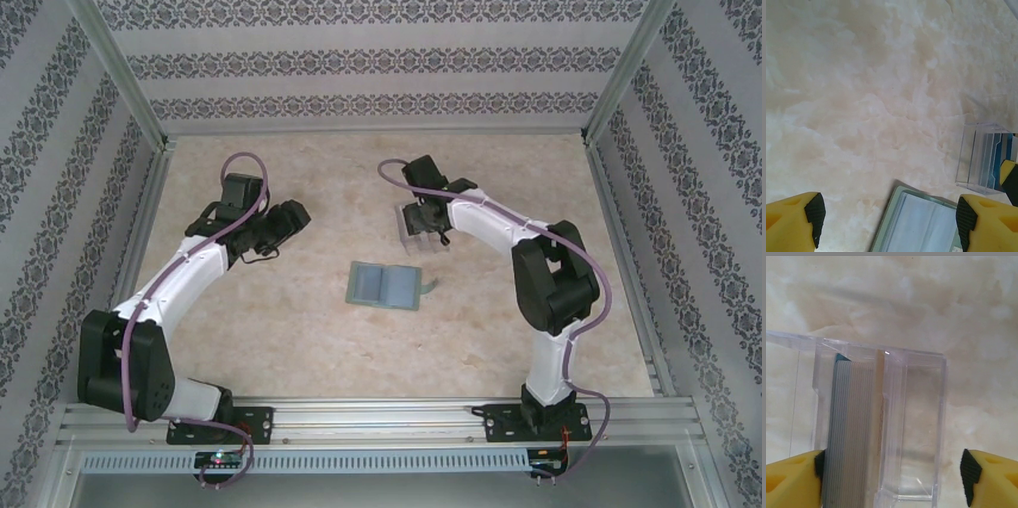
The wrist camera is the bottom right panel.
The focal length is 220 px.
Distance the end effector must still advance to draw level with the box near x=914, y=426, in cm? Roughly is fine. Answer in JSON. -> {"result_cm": 6}
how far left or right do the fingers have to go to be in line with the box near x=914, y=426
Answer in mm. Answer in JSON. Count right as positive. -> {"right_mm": 14}
